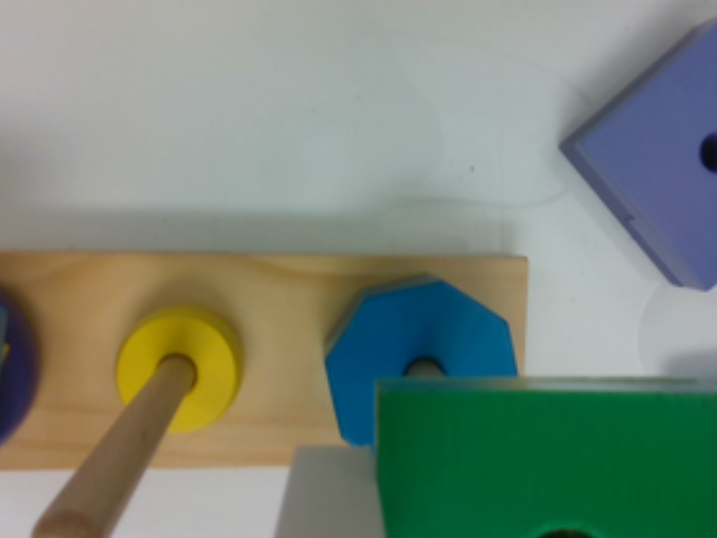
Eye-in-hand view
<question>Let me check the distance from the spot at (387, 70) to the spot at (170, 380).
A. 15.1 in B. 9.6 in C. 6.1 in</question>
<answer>C</answer>
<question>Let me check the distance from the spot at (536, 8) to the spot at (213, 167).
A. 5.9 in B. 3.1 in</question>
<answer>A</answer>
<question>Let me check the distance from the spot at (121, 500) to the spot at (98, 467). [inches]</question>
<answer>0.4 in</answer>
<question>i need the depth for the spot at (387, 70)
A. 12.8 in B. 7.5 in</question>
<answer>A</answer>
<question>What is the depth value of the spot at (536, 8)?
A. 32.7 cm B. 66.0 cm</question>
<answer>A</answer>
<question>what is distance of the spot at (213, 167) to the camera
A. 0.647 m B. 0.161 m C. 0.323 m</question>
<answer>C</answer>
